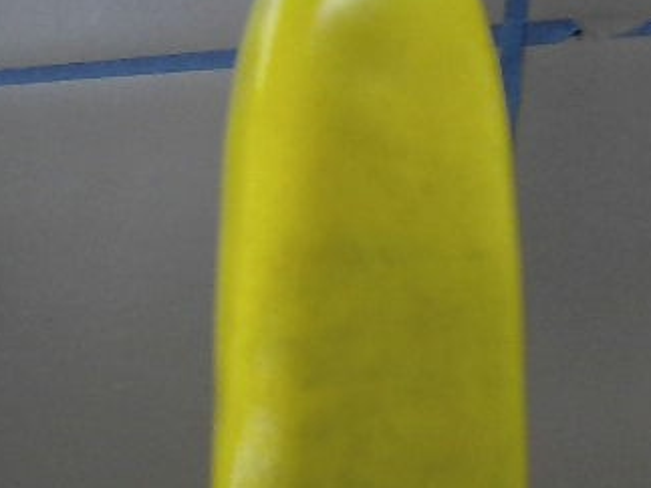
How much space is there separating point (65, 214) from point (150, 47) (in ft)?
0.33

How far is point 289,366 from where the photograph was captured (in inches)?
4.84

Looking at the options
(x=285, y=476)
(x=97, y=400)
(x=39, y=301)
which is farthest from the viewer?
(x=39, y=301)

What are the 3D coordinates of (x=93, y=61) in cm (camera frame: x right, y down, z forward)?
(-12.9, -10.1, 51.3)

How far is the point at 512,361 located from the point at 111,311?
1.218ft

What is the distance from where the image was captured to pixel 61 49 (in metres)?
0.53

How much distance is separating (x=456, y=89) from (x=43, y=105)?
1.430 feet

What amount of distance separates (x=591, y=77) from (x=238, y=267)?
0.28 meters

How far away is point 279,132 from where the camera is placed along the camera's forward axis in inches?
5.16

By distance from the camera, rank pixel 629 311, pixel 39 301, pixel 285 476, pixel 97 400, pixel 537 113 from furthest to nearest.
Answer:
pixel 39 301, pixel 97 400, pixel 537 113, pixel 629 311, pixel 285 476

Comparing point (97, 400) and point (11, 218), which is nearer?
point (97, 400)

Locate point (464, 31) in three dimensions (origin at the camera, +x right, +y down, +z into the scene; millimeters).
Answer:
(20, -31, 138)

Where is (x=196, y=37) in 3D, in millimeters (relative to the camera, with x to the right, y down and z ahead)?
(-67, -106, 480)

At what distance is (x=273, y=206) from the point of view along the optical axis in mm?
129

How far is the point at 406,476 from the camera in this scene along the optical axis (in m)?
0.12

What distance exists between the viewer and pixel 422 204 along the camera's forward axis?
126 millimetres

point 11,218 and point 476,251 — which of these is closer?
point 476,251

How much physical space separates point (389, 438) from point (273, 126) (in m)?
0.05

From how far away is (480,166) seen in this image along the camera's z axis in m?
0.13

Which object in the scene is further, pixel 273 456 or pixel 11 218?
pixel 11 218

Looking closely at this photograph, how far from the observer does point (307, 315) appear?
0.406 feet

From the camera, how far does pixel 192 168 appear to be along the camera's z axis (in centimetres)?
46.7

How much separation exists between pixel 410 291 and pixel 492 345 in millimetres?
14
